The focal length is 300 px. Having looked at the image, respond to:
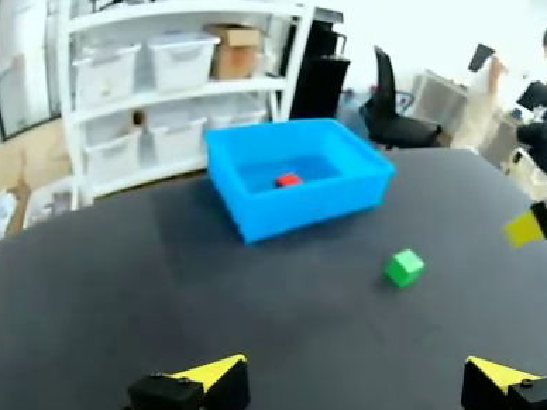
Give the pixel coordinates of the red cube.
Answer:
(288, 181)

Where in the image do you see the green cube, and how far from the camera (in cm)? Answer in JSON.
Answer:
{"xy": [405, 266], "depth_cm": 31.0}

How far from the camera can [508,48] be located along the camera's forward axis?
105.1 centimetres

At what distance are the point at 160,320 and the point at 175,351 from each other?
0.04 meters

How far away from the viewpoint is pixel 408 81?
7.498ft

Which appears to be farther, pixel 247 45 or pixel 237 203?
pixel 247 45

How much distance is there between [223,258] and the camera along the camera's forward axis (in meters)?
0.33

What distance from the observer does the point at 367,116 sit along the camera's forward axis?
1.64 metres

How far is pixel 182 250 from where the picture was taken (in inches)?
13.26

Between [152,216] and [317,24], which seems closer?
[152,216]

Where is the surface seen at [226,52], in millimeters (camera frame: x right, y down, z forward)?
(-259, -704, 1253)

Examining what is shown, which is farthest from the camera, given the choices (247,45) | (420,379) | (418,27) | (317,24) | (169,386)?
(418,27)

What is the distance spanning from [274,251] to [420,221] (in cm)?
24.7

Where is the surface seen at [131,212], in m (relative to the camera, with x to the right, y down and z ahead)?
(-0.197, 0.002, 0.378)

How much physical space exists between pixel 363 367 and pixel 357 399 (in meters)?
0.04

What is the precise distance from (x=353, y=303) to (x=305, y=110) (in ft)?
5.37

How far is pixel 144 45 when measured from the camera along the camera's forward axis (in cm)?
114.9

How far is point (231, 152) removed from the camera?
450mm

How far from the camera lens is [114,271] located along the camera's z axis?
0.984ft
